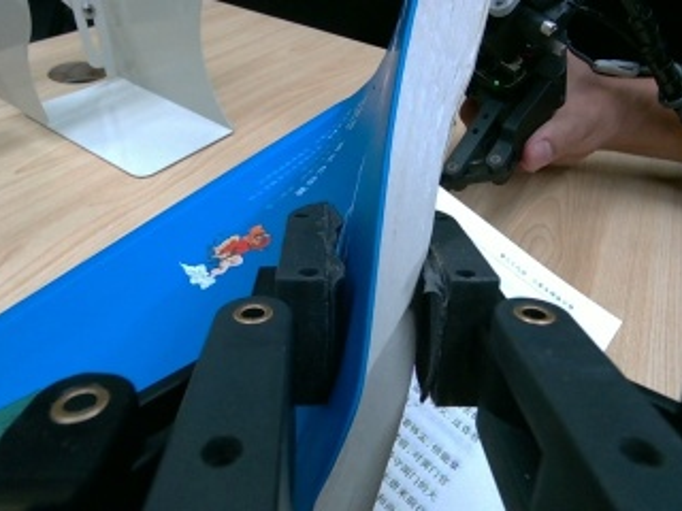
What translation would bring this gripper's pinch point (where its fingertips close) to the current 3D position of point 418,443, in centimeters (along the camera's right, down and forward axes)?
(2.2, 7.3, 7.3)

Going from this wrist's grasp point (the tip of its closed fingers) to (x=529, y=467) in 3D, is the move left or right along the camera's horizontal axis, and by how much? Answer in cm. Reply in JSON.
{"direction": "right", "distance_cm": 1.9}

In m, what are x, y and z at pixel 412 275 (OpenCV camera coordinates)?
(0.014, 0.004, 0.088)

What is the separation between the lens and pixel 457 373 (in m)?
0.083

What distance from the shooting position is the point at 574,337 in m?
0.070

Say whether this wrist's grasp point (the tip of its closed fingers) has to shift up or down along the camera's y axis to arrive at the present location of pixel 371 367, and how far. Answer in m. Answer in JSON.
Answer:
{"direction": "down", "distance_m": 0.018}

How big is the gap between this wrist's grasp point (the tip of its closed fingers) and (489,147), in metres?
0.169

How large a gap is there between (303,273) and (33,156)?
30.0 cm

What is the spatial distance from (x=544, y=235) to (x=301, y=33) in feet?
1.244

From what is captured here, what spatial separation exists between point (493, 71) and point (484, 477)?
20.4 centimetres

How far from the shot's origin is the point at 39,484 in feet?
0.154

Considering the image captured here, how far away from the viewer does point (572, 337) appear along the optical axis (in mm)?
70

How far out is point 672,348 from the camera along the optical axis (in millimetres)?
235

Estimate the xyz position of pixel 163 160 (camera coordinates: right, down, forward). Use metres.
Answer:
(-0.119, -0.064, 0.308)

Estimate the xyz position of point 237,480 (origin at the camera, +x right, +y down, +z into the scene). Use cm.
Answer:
(-1.1, 2.3, 4.7)

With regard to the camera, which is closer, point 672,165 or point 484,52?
point 484,52

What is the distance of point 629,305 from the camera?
10.01 inches

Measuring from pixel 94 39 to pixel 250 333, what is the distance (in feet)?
1.350

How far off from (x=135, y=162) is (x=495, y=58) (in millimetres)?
230

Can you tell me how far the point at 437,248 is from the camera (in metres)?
0.090

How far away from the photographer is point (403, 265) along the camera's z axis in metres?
0.087

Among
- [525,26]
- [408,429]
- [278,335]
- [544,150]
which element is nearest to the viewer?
[278,335]

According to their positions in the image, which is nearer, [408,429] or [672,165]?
[408,429]

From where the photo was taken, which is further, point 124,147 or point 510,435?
point 124,147

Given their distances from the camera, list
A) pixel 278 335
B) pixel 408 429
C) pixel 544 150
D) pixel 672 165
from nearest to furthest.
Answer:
pixel 278 335 → pixel 408 429 → pixel 544 150 → pixel 672 165

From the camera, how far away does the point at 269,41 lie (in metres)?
0.495

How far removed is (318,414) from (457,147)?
0.196 m
